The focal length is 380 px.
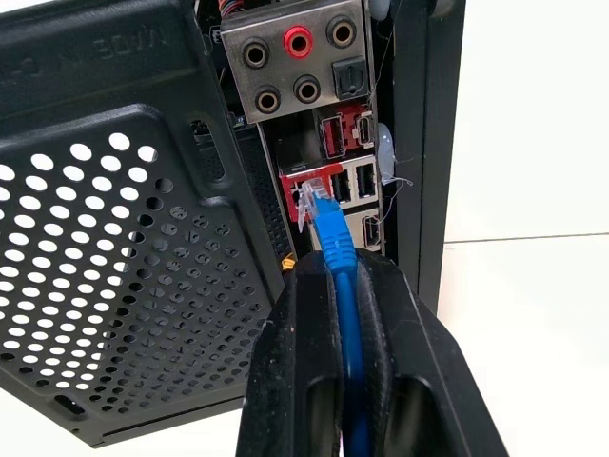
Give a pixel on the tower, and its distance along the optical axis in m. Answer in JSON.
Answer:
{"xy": [125, 239], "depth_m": 0.121}

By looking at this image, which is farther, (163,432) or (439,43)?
(163,432)

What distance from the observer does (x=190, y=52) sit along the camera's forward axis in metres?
0.091

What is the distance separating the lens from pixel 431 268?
155 millimetres

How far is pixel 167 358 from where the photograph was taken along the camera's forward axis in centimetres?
16.6

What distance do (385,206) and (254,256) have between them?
0.167 ft

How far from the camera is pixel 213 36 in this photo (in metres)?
0.094

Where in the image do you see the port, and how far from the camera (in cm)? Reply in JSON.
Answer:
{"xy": [296, 195], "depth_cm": 12.5}

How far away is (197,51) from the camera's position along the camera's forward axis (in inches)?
3.59

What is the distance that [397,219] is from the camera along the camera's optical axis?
0.451 feet

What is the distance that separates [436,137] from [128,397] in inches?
6.84

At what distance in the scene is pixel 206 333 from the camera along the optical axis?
16.0 cm

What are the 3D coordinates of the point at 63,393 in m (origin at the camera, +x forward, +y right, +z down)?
(0.162, -0.103, 0.072)

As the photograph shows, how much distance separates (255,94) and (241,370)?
13.5cm

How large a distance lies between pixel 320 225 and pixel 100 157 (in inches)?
2.48

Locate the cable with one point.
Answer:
(335, 243)

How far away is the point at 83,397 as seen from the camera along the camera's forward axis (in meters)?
0.166

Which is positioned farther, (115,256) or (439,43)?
(115,256)

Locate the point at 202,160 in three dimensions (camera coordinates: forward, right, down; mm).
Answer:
(111, -29, -20)

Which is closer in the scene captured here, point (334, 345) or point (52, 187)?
point (334, 345)
